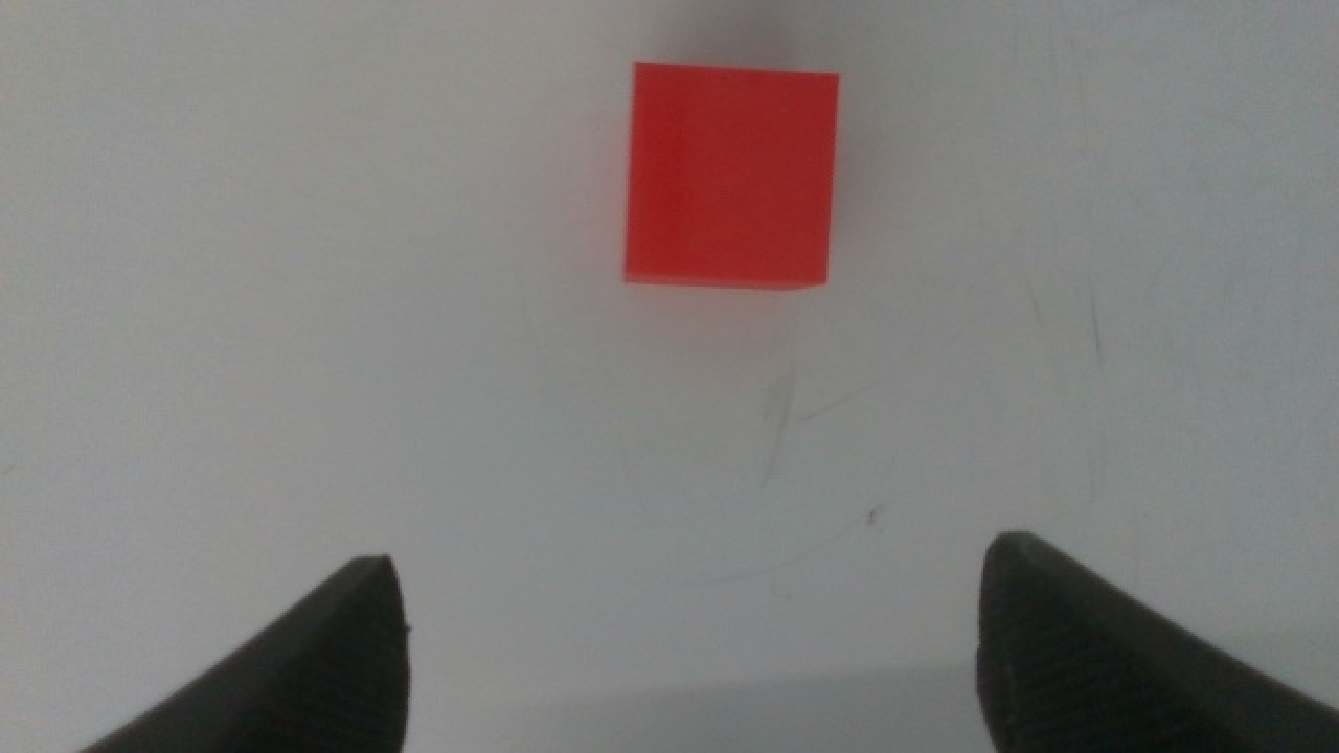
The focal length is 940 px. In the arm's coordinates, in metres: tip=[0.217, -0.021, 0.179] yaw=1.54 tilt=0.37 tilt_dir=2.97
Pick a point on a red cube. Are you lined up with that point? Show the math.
Red cube: at (733, 126)
Going straight down, the gripper lands at: (663, 470)
Gap right in the image ≈ 0.017 m
Gap up in the image ≈ 0.084 m
Image right, in the arm's axes = (cos(yaw), sin(yaw)) = (cos(1.54), sin(1.54)) = (0.031, 1.000)
Image up, in the arm's axes = (-sin(yaw), cos(yaw)) = (-1.000, 0.031)
Move = gap right × image right + gap up × image up = 0.017 × (0.031, 1.000) + 0.084 × (-1.000, 0.031) = (-0.083, 0.020) m
Target = tip + move = (0.217, -0.021) + (-0.083, 0.020) = (0.134, -0.001) m
Distance to move = √((-0.083)² + 0.020²) = 0.085 m
Lined up (within 0.02 m)? 0.085 ≥ 0.02, so no
